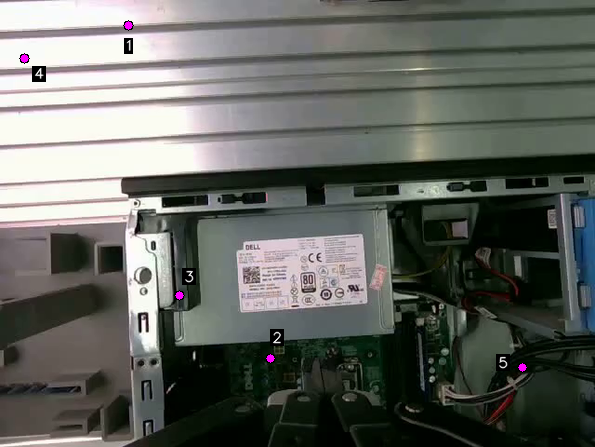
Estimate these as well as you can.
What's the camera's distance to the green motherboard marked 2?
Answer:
359 mm.
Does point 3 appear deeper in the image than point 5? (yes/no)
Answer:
No.
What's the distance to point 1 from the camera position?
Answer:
386 mm.
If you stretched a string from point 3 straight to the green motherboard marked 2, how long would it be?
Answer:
176 mm.
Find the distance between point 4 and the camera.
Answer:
381 mm.
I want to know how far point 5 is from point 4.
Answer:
567 mm.
